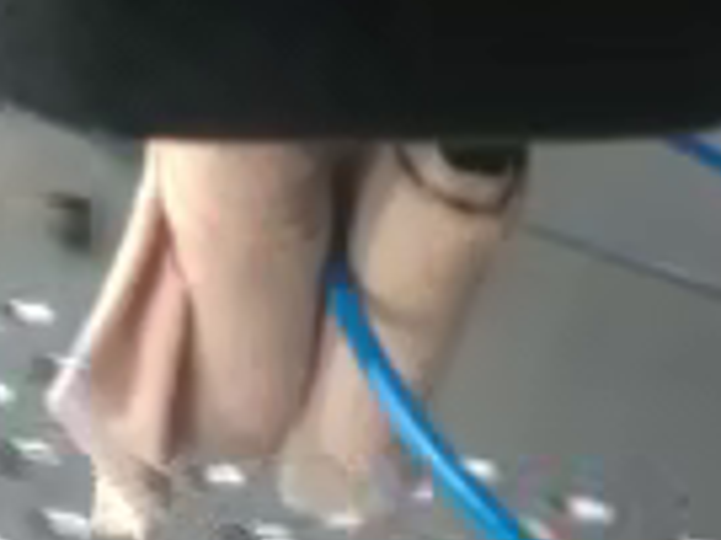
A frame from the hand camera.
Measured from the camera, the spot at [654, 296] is 12.7 in away.
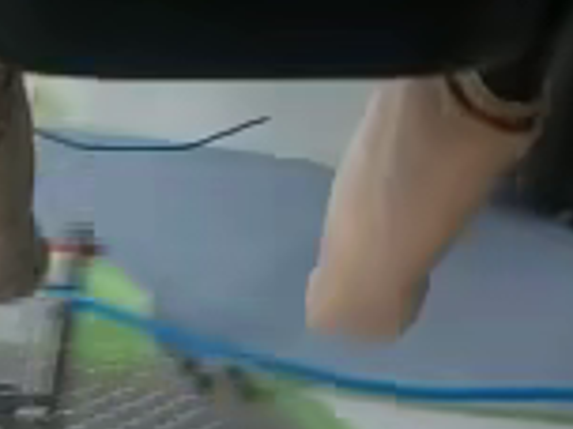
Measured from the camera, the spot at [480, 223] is 47.7 in away.
